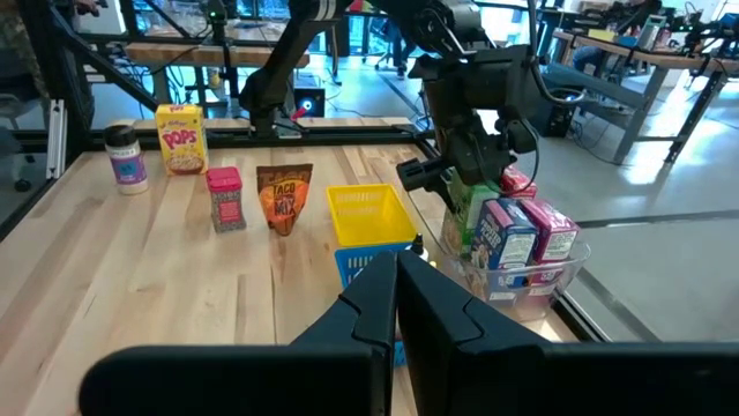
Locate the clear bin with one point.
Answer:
[543,283]

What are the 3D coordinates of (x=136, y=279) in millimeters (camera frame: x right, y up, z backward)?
(-297, -91, -481)

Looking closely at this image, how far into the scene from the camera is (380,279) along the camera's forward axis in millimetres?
85

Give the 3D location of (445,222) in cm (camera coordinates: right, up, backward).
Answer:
(11.8, -2.1, -57.6)

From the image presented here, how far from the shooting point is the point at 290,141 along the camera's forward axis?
85.3 centimetres

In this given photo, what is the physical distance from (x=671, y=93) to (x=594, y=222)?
1.734m

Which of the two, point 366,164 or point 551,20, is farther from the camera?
point 551,20

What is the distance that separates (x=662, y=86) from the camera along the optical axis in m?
2.724

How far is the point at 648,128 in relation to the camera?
9.972 ft

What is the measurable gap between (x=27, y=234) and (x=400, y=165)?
0.540m

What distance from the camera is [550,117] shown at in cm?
313.4

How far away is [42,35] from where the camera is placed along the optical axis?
632mm

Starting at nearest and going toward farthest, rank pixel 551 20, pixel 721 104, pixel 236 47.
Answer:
pixel 236 47, pixel 551 20, pixel 721 104

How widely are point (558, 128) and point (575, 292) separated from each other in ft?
6.356

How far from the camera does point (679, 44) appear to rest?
2.667m

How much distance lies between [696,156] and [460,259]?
3940 mm

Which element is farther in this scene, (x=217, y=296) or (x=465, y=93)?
(x=217, y=296)

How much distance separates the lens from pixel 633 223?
7.494ft
